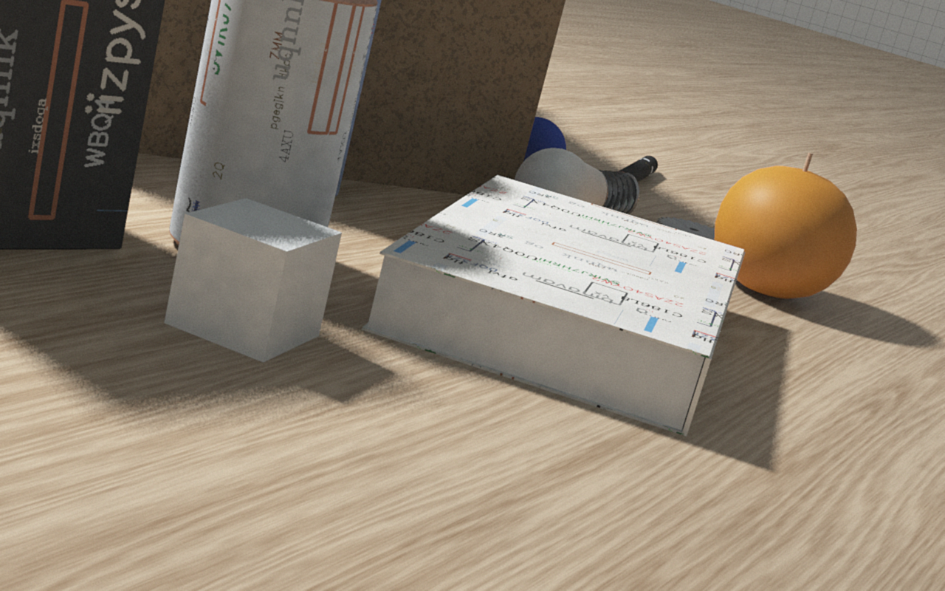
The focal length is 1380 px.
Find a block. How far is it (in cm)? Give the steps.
Location: (252, 278)
Edges: (176, 262), (327, 296)
Size in the image = sqrt((327 - 176)^2 + (296 - 262)^2) = 155 px
Actual size ≈ 5.8 cm
Distance = focal length * actual size / size in the image = 1380 * 5.8 / 155 = 51.6 cm
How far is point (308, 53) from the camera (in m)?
0.54
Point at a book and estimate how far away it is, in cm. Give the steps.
Location: (562, 298)
Edges: (395, 240), (715, 343)
Size in the image = sqrt((715 - 395)^2 + (343 - 240)^2) = 336 px
Actual size ≈ 13.3 cm
Distance = focal length * actual size / size in the image = 1380 * 13.3 / 336 = 54.6 cm
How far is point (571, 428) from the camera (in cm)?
49.9
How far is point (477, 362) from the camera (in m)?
0.54
